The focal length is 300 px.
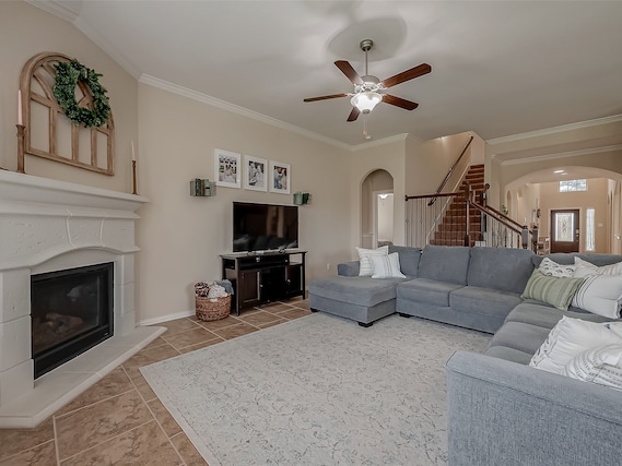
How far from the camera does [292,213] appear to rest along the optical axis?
4781 mm

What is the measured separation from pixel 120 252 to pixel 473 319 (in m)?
3.73

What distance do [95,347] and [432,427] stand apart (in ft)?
9.30

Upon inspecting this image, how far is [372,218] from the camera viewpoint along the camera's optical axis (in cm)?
711

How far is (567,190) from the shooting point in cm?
1202

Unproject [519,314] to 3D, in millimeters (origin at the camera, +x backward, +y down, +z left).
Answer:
(-2493, 669, -1701)

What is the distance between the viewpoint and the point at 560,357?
117 cm

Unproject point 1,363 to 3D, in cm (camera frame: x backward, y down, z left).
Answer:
(-185, 82, 193)

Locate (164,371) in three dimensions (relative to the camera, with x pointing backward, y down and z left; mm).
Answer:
(-2390, 1109, 1172)

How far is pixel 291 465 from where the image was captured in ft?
4.83

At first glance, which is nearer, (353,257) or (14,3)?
(14,3)

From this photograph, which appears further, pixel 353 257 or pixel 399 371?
pixel 353 257

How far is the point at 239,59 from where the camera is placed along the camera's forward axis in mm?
3109

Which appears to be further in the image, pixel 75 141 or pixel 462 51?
pixel 462 51

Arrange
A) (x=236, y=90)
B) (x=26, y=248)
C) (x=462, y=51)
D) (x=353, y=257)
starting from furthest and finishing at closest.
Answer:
(x=353, y=257) > (x=236, y=90) > (x=462, y=51) > (x=26, y=248)

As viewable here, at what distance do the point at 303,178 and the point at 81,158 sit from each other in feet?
11.1

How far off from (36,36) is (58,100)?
1.47 feet

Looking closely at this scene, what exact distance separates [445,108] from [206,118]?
11.2 ft

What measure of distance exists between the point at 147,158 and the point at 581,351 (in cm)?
397

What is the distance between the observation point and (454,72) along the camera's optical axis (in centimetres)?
342

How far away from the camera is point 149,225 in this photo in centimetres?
352

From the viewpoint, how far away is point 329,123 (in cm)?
506

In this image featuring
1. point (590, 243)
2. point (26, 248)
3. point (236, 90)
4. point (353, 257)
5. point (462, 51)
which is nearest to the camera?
point (26, 248)
